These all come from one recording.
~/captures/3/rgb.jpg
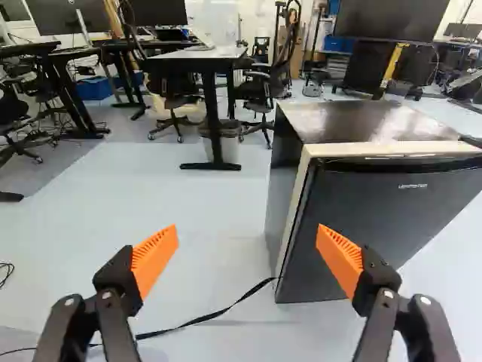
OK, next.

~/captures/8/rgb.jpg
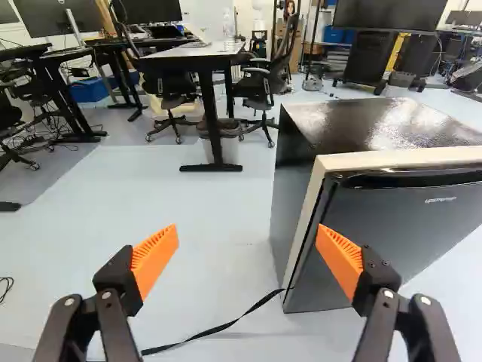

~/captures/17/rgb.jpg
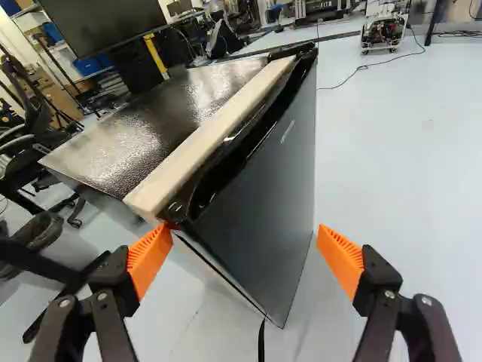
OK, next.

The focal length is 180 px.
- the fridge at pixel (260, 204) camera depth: 11 inches.
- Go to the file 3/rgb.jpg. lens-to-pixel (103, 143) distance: 85 inches.
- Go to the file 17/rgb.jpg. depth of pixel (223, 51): 175 inches.
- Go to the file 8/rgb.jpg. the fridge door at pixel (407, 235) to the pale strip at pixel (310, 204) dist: 10 inches.
